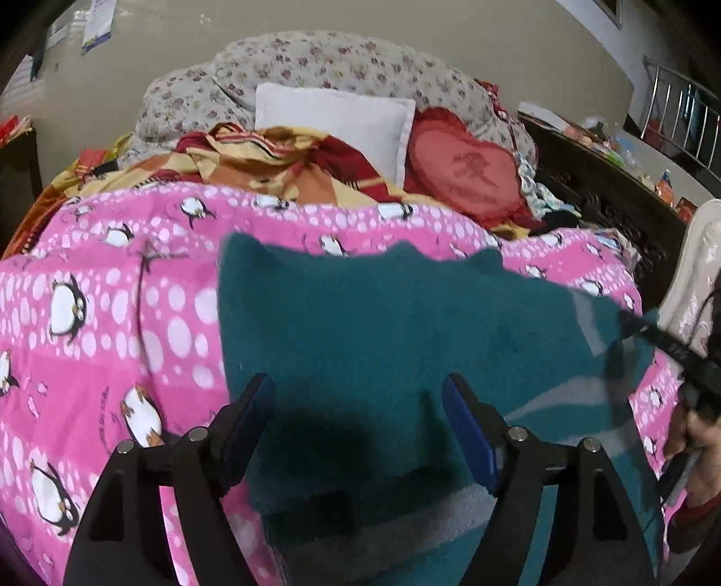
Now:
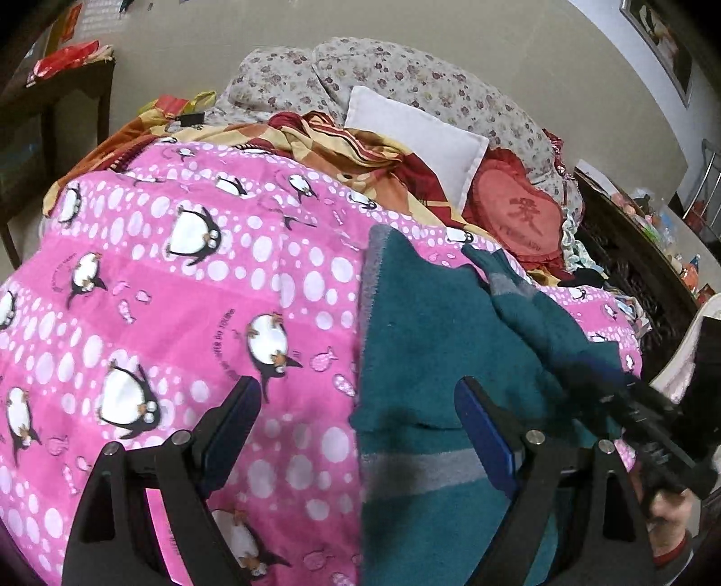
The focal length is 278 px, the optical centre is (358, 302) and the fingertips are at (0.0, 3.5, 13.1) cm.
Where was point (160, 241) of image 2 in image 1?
[44, 324]
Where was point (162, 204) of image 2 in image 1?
[40, 283]
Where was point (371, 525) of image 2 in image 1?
out of view
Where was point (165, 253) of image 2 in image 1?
[49, 336]
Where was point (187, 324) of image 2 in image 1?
[76, 412]
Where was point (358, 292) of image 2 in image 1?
[220, 331]
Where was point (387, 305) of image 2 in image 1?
[236, 341]
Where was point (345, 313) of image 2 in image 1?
[219, 360]
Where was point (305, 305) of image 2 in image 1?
[177, 362]
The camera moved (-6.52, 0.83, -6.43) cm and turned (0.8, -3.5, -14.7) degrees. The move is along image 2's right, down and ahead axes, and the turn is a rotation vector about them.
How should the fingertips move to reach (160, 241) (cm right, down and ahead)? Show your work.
Same point in image 1: (44, 324)
Lens distortion: too large to triangulate
Depth by eye ≈ 18.1 cm
Right of the camera ≈ -16.2 cm
Down from the camera ≈ -5.0 cm
From the fingertips = (right, down, depth) - fingertips = (-16.2, -5.0, 18.1) - (0.0, 3.5, 13.1) = (-16.2, -8.5, 5.0) cm
Would closing now pinch that exact spot? no
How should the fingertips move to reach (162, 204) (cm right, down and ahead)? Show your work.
Same point in image 1: (40, 283)
Lens distortion: too large to triangulate
Depth by eye ≈ 18.5 cm
Right of the camera ≈ -17.0 cm
Down from the camera ≈ -8.5 cm
From the fingertips = (right, down, depth) - fingertips = (-17.0, -8.5, 18.5) - (0.0, 3.5, 13.1) = (-17.0, -12.0, 5.4) cm
Would closing now pinch that exact spot? no
